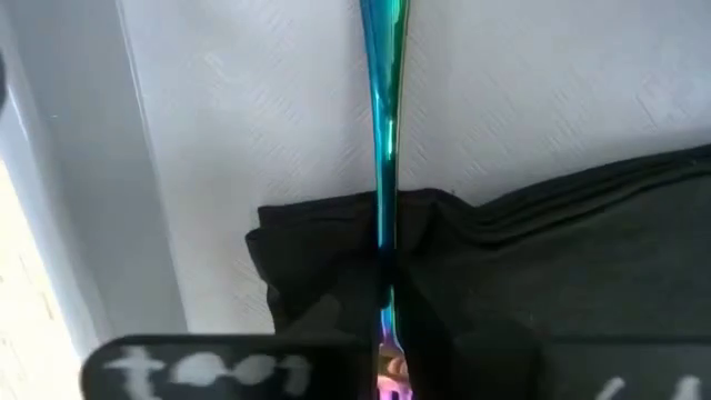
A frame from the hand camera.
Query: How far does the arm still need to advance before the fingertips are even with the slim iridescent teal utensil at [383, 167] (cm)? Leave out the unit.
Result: 0.8
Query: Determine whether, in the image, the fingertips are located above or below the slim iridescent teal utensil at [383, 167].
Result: below
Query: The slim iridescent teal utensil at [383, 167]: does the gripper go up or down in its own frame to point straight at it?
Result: up
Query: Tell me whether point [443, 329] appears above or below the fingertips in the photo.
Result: below
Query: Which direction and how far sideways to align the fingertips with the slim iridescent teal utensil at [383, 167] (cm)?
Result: left by 0.3
